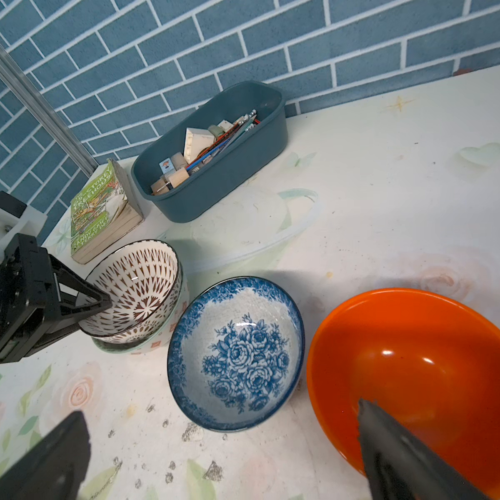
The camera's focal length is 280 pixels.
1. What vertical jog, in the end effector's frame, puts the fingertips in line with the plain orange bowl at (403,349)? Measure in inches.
down 2.3 in
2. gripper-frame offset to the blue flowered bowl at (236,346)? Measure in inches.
right 0.7 in, then down 4.1 in, then forward 5.7 in
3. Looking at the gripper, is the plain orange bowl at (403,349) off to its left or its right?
right
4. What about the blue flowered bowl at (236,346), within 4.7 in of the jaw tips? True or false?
false
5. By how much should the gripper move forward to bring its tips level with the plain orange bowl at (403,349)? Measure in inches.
3.7 in
